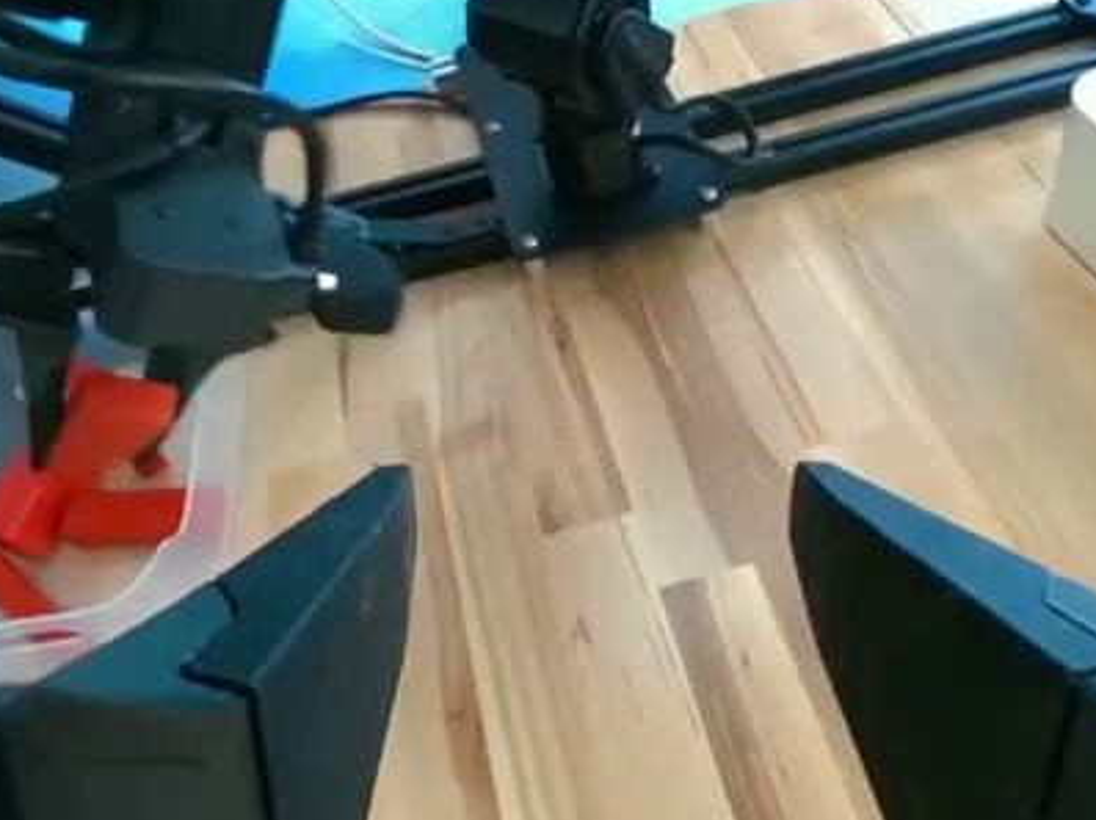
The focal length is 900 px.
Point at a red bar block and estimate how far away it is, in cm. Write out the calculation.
Position in the image: (120, 412)
Endpoints: (66, 416), (143, 447)
Span in pixels = √((143 − 66)² + (447 − 416)²) = 83 px
Real span ≈ 2.9 cm
Distance = focal length × real span ÷ span in pixels = 900 × 2.9 ÷ 83 = 31.4 cm
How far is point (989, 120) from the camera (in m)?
0.545
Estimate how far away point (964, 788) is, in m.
0.071
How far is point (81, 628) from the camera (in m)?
0.364
